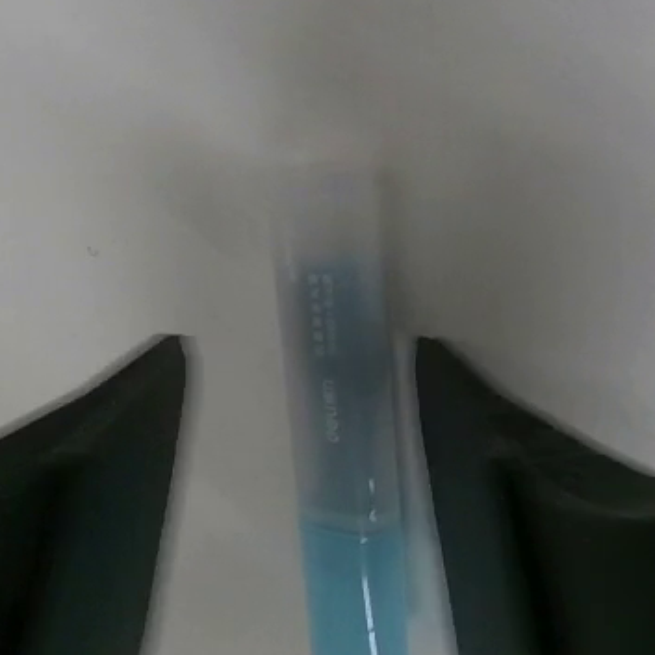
**Question:** From the wrist camera view, is the blue cap at pixel column 357, row 605 on the gripper's left side? Format: JSON
**Answer:** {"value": false}

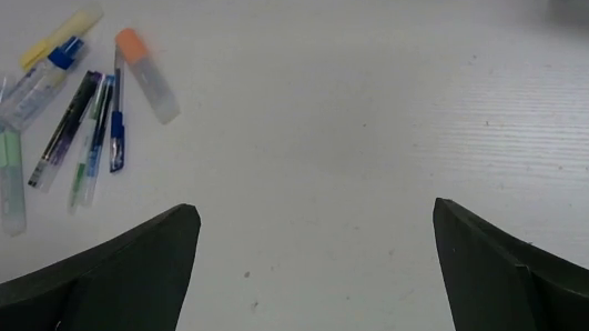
**Question:** From the wrist camera view, is the pen at pixel column 58, row 146 on the gripper's left side? Format: JSON
**Answer:** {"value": true}

